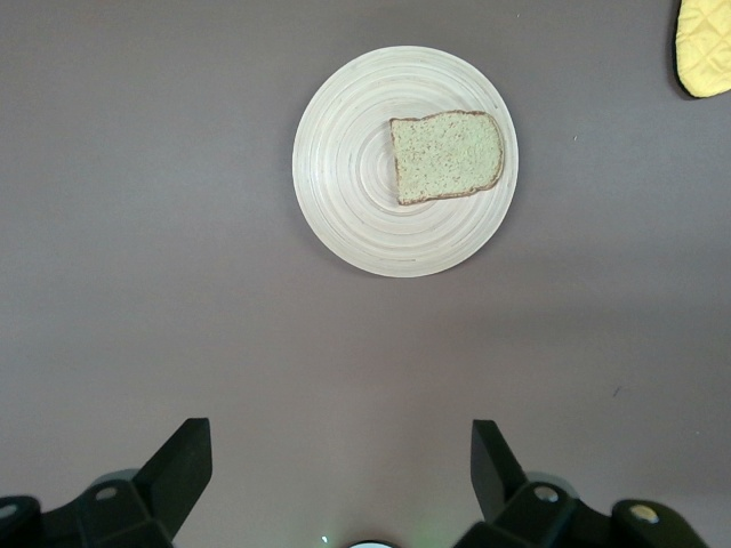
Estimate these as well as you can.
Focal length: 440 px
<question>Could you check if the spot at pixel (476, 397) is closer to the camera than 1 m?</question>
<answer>yes</answer>
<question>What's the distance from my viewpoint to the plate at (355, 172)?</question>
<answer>The depth is 0.626 m.</answer>
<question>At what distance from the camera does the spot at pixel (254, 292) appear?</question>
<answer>Looks like 0.671 m.</answer>
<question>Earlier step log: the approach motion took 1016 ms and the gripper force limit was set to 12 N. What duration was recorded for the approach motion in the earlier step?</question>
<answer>The approach motion was recorded as taking 1016 ms.</answer>
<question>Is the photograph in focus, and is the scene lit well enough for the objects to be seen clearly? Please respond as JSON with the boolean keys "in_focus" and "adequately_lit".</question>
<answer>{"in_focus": true, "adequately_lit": true}</answer>
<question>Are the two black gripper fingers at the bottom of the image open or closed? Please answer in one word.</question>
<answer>Open</answer>
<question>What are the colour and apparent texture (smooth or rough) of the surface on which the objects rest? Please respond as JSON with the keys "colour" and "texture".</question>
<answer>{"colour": "grey", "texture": "smooth"}</answer>
